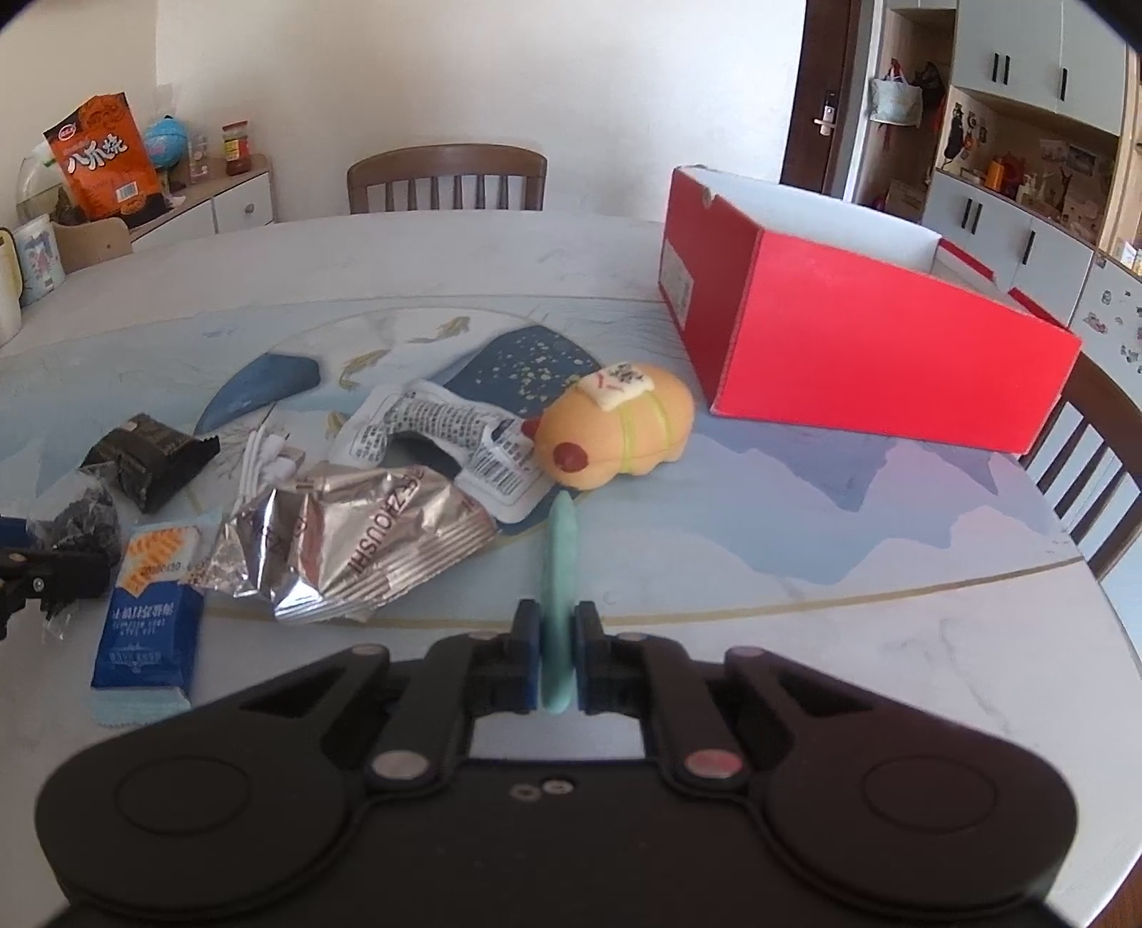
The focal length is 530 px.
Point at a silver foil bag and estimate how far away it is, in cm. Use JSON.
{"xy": [330, 542], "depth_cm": 15.5}
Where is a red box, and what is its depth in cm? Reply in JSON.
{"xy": [794, 330], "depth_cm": 24.1}
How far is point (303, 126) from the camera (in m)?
0.946
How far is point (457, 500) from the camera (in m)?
0.188
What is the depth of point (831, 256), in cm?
21.0
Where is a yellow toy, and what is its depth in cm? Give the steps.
Position in the image: (628, 417)
Edges: (591, 374), (635, 474)
Apparent span = sqrt((635 - 591)^2 + (474 - 374)^2) = 109 px
Real span: about 4.5 cm
Distance from the camera = focal length * real span / apparent span = 530 * 4.5 / 109 = 21.9 cm
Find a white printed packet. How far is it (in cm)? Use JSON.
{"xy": [482, 436], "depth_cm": 22.7}
